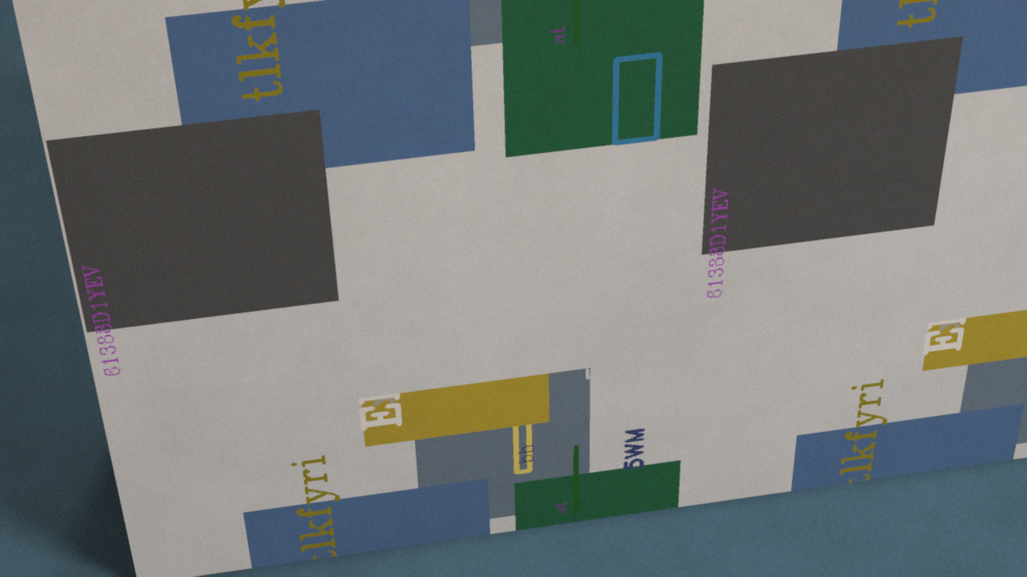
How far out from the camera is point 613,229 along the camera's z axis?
1.235 feet

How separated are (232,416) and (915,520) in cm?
15.6

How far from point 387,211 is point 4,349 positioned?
0.159 m

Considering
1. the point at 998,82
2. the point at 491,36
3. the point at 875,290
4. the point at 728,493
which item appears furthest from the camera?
the point at 728,493

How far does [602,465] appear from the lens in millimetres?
418

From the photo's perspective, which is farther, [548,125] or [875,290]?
[875,290]

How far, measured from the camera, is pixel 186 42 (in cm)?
33.3

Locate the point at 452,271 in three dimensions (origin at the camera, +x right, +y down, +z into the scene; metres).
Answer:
(-0.012, -0.003, 0.376)

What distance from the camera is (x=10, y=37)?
0.596 meters

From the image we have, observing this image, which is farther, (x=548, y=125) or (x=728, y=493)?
(x=728, y=493)

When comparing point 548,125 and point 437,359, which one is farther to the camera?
point 437,359

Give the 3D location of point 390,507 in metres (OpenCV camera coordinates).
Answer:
(-0.027, 0.048, 0.414)

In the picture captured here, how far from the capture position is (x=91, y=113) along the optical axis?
1.111 ft

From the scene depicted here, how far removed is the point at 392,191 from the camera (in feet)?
1.185

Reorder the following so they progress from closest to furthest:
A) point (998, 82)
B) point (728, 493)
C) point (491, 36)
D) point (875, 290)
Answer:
point (491, 36) → point (998, 82) → point (875, 290) → point (728, 493)

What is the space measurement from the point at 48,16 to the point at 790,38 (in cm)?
13.6

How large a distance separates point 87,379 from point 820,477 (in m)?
0.181

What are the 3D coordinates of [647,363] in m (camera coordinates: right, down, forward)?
(0.029, 0.016, 0.401)

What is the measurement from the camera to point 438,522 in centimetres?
42.0

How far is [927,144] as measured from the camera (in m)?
0.377

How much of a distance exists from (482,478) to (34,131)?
0.700 ft

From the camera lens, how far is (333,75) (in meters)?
0.343

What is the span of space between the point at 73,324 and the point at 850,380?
201 mm
